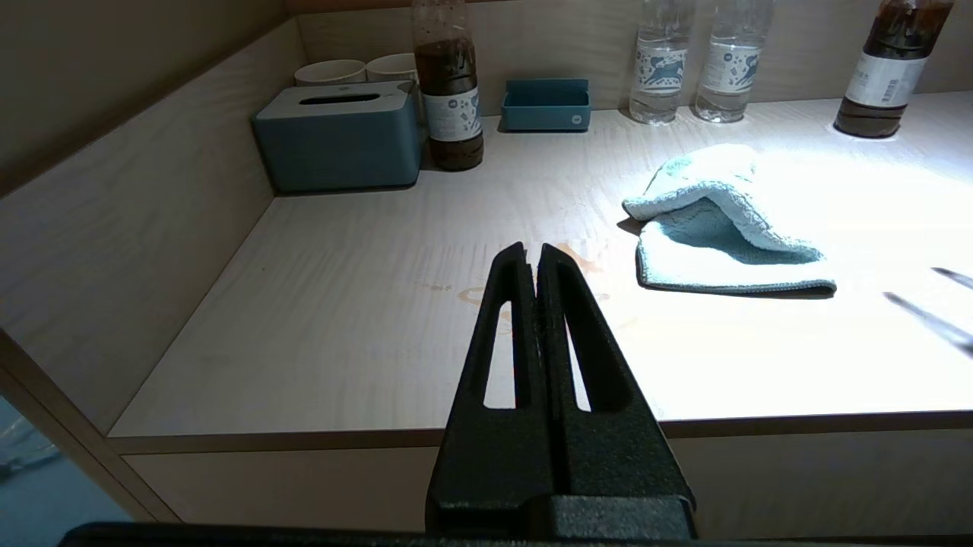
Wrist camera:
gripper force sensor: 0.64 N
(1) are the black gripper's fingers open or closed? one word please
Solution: closed
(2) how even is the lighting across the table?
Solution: it's uneven, with a very bright patch on the right and dimmer light on the left.
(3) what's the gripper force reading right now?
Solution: 0.64 N
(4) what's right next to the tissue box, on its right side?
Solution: a bottle of dark liquid
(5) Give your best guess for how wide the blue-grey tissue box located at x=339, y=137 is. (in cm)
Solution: About 17.1 cm
